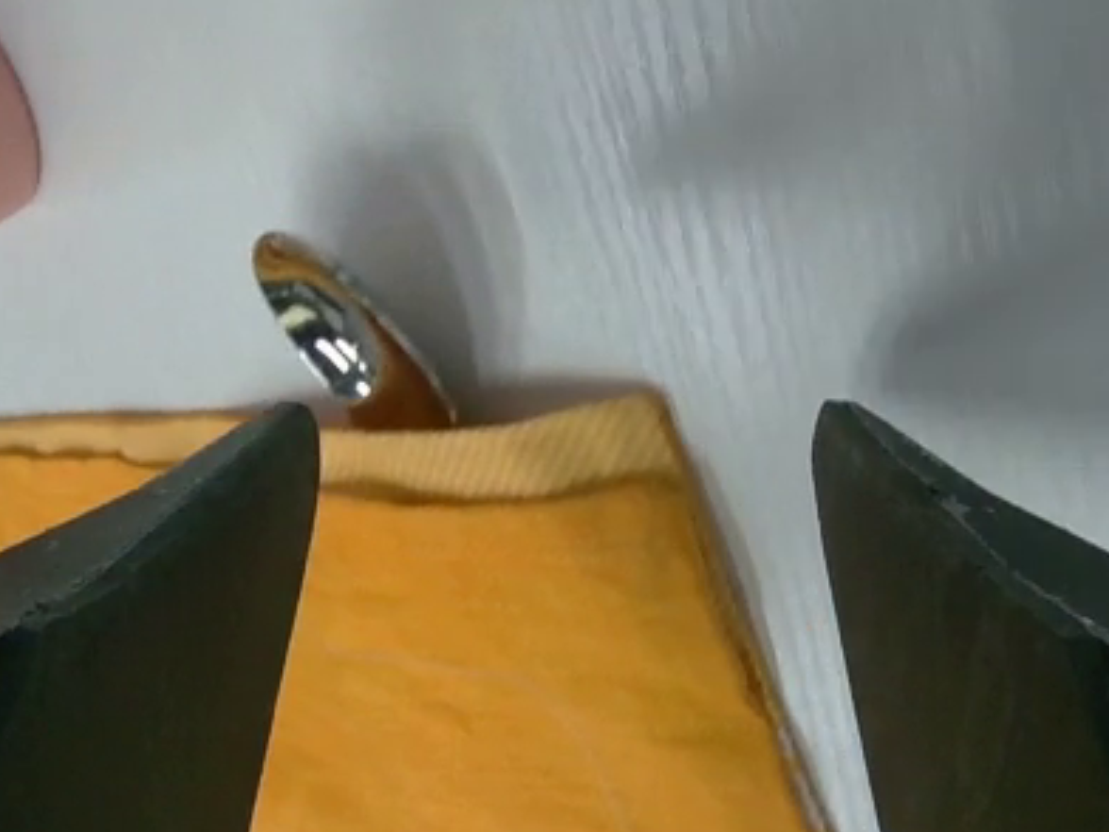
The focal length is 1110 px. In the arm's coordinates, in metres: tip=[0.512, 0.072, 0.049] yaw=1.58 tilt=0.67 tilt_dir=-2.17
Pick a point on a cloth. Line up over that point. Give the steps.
Cloth: at (524, 745)
Spot straight below the gripper: (661, 334)
Offset right in the picture ~ -0.029 m
Offset up in the picture ~ -0.119 m
Picture right, in the arm's axes = (cos(yaw), sin(yaw)) = (cos(1.58), sin(1.58)) = (-0.009, 1.000)
Picture up, in the arm's axes = (-sin(yaw), cos(yaw)) = (-1.000, -0.009)
Move = offset right * picture right + offset up * picture up = -0.029 * (-0.009, 1.000) + (-0.119) * (-1.000, -0.009) = (0.119, -0.028) m
Goal = tip + move = (0.512, 0.072) + (0.119, -0.028) = (0.631, 0.044) m
Distance to move = sqrt(0.119**2 + (-0.028)**2) = 0.122 m
Lined up already (within 0.02 m)? 0.122 >= 0.02, so no
